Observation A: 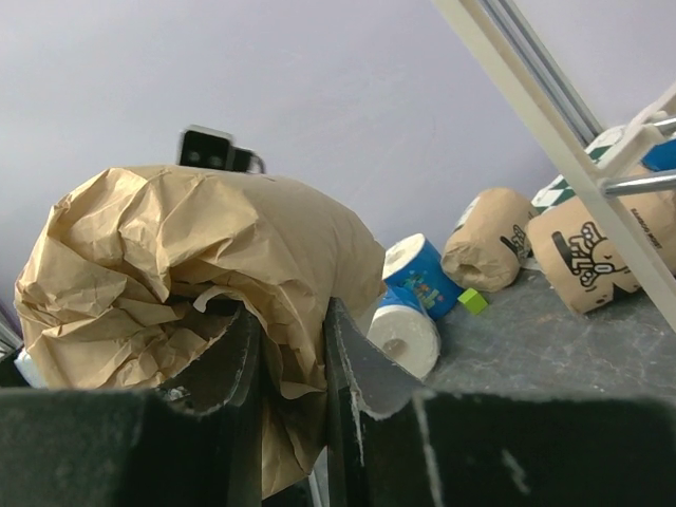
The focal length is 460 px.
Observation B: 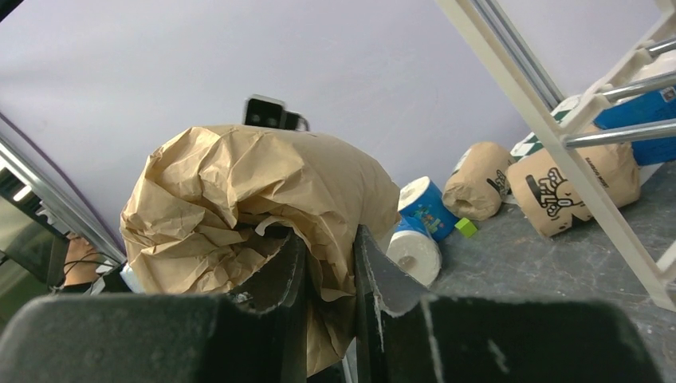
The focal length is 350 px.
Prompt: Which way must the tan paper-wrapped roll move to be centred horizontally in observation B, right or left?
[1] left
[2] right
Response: 1

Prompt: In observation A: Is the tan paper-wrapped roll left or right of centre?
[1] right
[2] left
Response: 1

